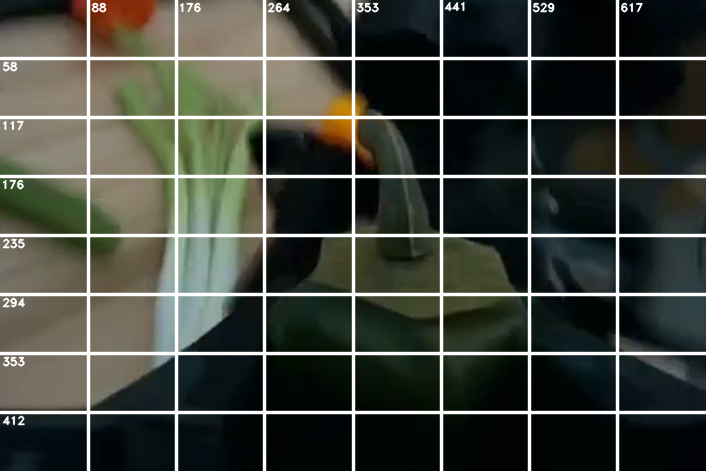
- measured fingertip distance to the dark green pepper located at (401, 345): 1.4 inches
